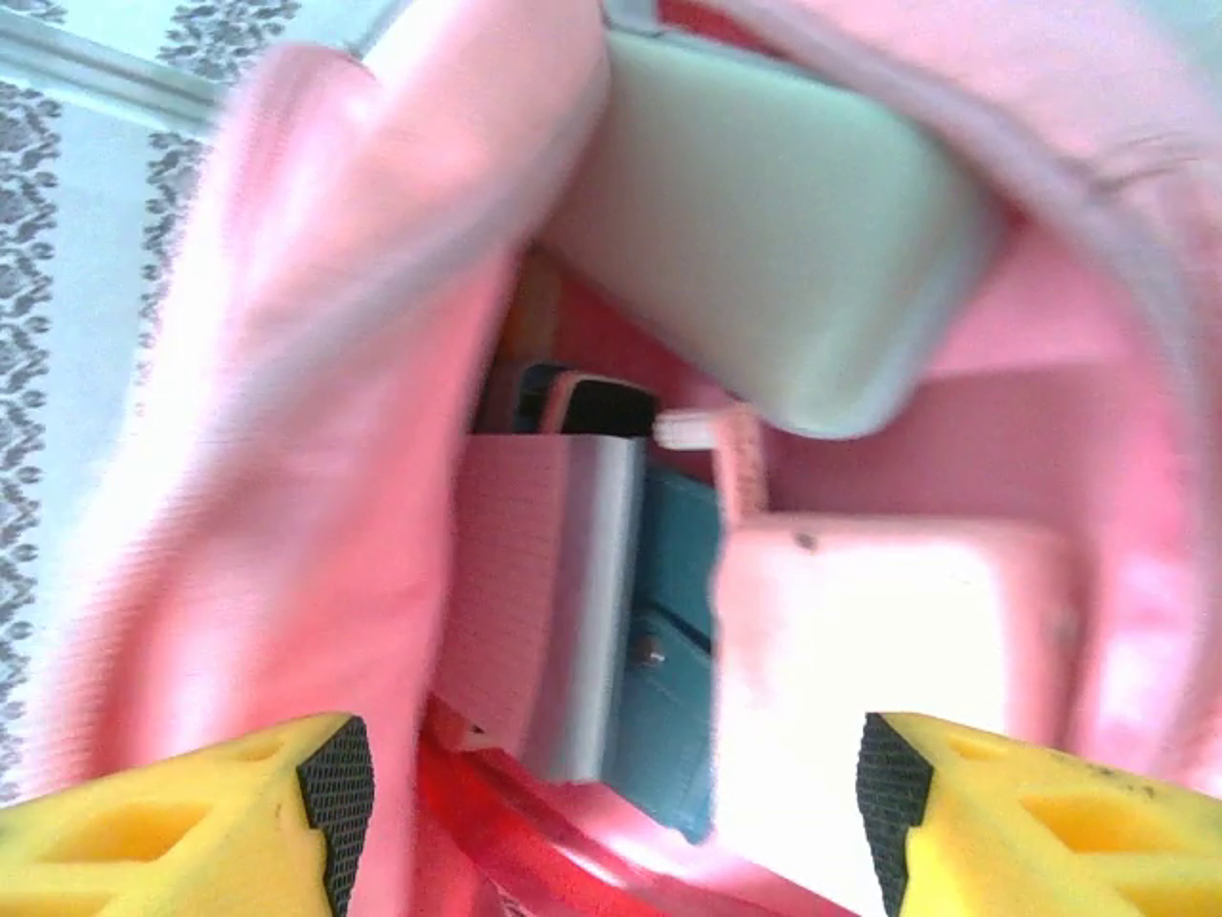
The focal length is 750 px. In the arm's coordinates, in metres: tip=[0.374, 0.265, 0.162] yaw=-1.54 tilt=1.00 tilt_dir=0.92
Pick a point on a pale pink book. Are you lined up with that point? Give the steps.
Pale pink book: pixel (879, 690)
Spot straight below the gripper: (921, 679)
Offset right in the picture ≈ -0.009 m
Offset up in the picture ≈ -0.003 m
Picture right, in the arm's axes = (cos(yaw), sin(yaw)) = (cos(-1.54), sin(-1.54)) = (0.031, -1.000)
Picture up, in the arm's axes = (-sin(yaw), cos(yaw)) = (1.000, 0.031)
Move = offset right × picture right + offset up × picture up = -0.009 × (0.031, -1.000) + (-0.003) × (1.000, 0.031) = (-0.003, 0.009) m
Target = tip + move = (0.374, 0.265) + (-0.003, 0.009) = (0.371, 0.274) m
Length of the move = √((-0.003)² + 0.009²) = 0.009 m
Lined up (within 0.02 m)? 0.009 < 0.02, so yes
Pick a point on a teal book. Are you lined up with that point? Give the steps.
Teal book: pixel (678, 652)
Spot straight below the gripper: (921, 679)
Offset right in the picture ≈ -0.084 m
Offset up in the picture ≈ -0.004 m
Picture right, in the arm's axes = (cos(yaw), sin(yaw)) = (cos(-1.54), sin(-1.54)) = (0.031, -1.000)
Picture up, in the arm's axes = (-sin(yaw), cos(yaw)) = (1.000, 0.031)
Move = offset right × picture right + offset up × picture up = -0.084 × (0.031, -1.000) + (-0.004) × (1.000, 0.031) = (-0.007, 0.084) m
Target = tip + move = (0.374, 0.265) + (-0.007, 0.084) = (0.367, 0.349) m
Length of the move = √((-0.007)² + 0.084²) = 0.084 m
Lined up (within 0.02 m)? 0.084 ≥ 0.02, so no
